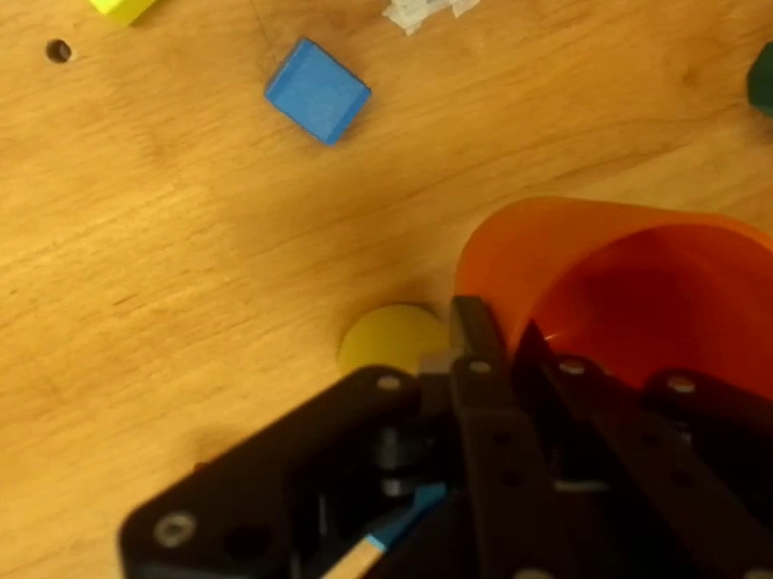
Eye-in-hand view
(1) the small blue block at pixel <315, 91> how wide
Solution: ~34 millimetres
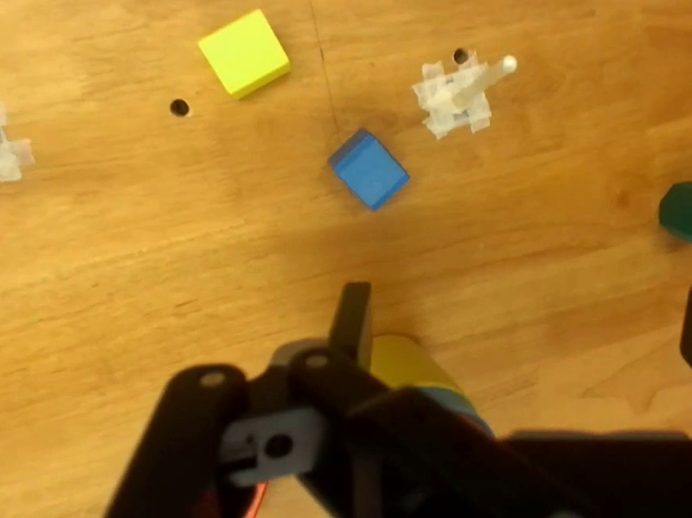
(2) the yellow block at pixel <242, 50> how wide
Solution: ~34 millimetres
